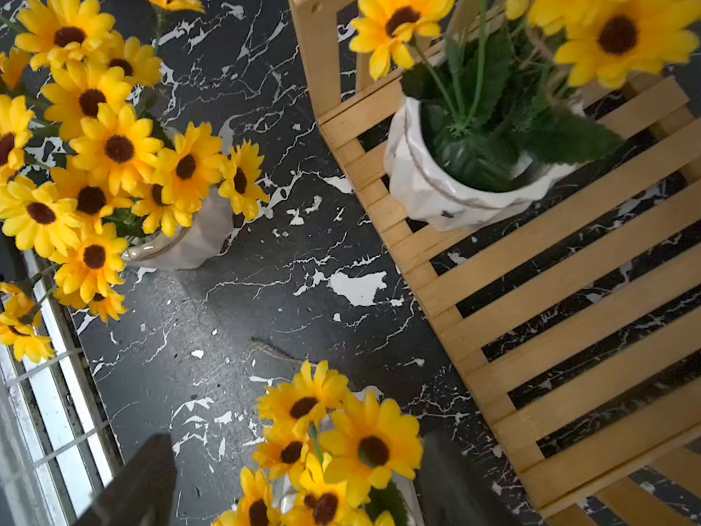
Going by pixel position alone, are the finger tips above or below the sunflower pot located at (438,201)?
below
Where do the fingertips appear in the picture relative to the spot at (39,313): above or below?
below
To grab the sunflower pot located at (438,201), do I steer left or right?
right
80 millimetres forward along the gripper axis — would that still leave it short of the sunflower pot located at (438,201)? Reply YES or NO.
YES
